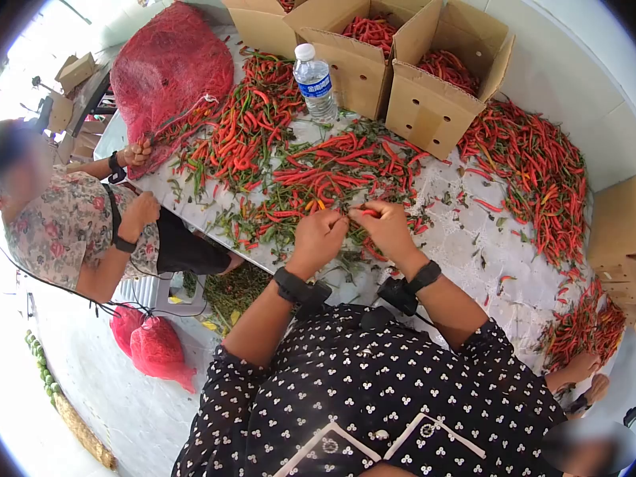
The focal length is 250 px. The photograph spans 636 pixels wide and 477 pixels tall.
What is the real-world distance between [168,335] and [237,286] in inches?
20.85

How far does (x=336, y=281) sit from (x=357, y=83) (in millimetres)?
396

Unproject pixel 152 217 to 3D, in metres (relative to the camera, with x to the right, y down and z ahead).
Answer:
(-0.378, -0.054, 0.466)

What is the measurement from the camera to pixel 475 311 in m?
0.30

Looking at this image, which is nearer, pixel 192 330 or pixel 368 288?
pixel 368 288

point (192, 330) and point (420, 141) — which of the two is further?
point (192, 330)

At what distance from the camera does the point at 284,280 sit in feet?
1.11

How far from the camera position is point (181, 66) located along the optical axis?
493 mm

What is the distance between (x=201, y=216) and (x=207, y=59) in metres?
0.51

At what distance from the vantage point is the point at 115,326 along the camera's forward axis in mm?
1049

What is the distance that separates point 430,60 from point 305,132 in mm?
341

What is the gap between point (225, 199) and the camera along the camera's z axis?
522mm

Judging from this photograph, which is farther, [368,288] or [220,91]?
[220,91]

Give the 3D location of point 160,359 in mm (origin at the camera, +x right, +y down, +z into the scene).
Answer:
(-842, 625, 974)

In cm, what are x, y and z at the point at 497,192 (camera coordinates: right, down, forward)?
(42.6, -11.7, 46.2)

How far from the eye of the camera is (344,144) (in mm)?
493

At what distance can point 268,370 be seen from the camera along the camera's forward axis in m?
0.32

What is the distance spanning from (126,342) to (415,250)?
1704mm

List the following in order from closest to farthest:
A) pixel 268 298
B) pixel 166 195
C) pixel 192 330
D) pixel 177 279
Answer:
1. pixel 268 298
2. pixel 166 195
3. pixel 192 330
4. pixel 177 279

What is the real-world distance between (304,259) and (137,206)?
1.366 ft

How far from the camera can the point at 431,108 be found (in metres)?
0.34

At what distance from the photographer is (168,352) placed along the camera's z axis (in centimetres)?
100.2

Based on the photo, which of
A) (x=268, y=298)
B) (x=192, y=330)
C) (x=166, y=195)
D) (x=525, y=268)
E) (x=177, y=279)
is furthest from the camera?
(x=177, y=279)
